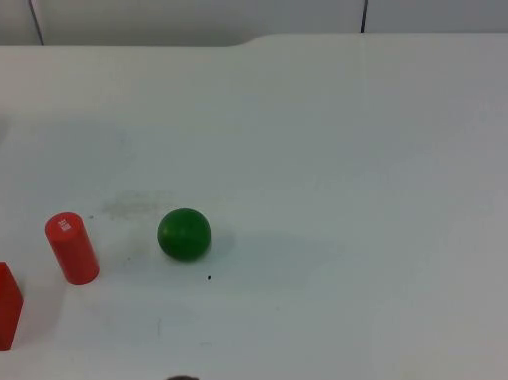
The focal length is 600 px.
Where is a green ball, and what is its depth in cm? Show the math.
Position in the image: (183, 229)
Edge pixels: (157, 234), (210, 234)
Span in pixels = 210 - 157 = 53 px
True span ~ 4.3 cm
Depth = focal length * true span / span in pixels = 600 * 4.3 / 53 = 48.7 cm
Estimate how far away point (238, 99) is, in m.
0.658
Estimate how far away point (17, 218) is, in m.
0.550
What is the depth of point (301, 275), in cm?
49.5
